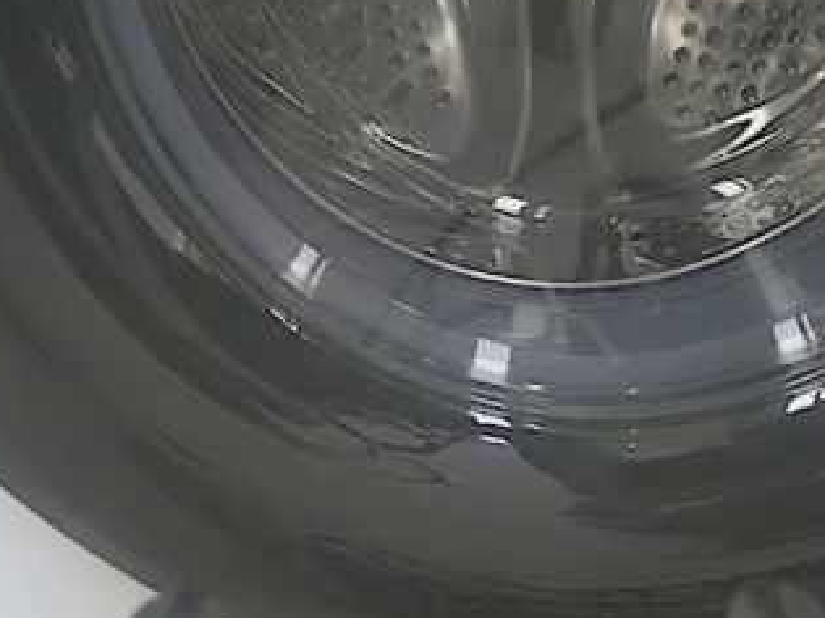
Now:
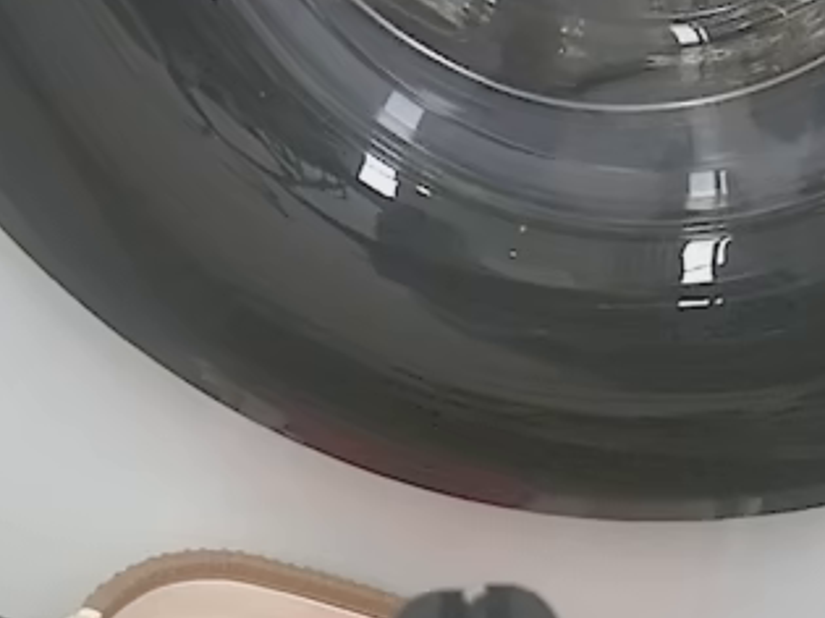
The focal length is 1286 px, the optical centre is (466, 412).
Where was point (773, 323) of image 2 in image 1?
out of view
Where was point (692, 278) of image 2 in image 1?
[813, 424]
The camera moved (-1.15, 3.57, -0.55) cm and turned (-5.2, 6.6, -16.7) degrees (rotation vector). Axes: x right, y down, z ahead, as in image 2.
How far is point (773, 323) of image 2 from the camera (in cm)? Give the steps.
In image 1: out of view, so can't triangulate
Depth ≈ 41.8 cm
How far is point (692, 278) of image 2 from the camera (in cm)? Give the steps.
In image 1: (813, 424)
Lens distortion: small
Without the rotation = (813, 424) rotated by (5.2, -6.6, 16.7) degrees = (659, 386)
Parallax in y = 386 − 278 = 108 px
Pixels from centre = 386 − 412 = -26 px
Depth = (focal length × move down − pixels from centre × move ahead) ÷ parallax = (1286 × 3.57 − (-26) × (-0.55)) ÷ 108 = (4591.02 − 14.3) ÷ 108 = 4576.72 ÷ 108 = 42.4 cm
